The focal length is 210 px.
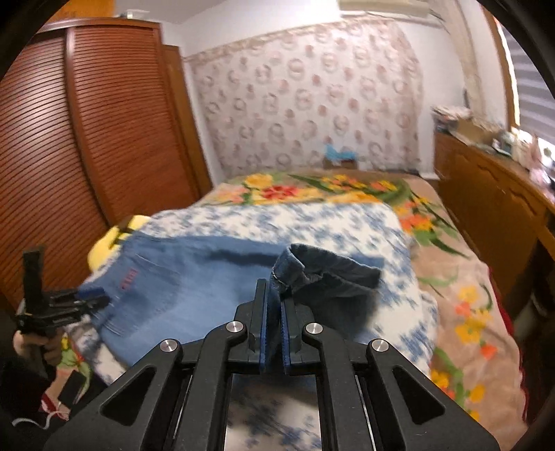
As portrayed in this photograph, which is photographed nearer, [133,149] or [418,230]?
[418,230]

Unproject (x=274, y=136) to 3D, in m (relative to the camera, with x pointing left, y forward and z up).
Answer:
(-0.035, 2.010, 0.941)

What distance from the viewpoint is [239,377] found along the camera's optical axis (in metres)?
0.190

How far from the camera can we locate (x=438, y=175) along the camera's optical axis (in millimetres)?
1567

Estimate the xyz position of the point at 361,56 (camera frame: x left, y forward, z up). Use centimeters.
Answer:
(-80.7, 130.9, 155.5)

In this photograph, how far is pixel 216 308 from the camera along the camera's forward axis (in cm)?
26.4

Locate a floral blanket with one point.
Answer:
(467,295)

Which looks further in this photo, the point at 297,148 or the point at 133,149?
the point at 297,148

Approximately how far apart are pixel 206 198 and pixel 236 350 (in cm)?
133.5

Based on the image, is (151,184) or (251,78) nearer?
(151,184)

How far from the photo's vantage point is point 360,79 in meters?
1.457

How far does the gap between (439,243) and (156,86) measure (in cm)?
169.3

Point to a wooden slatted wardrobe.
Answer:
[87,121]

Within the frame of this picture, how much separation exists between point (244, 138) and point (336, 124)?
0.964 metres

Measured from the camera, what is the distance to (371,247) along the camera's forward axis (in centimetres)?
32.3

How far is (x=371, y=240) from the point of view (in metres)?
0.334

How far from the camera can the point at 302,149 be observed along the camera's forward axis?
6.619 feet

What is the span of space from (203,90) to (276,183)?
1.508 m

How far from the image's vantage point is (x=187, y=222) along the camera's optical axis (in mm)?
523
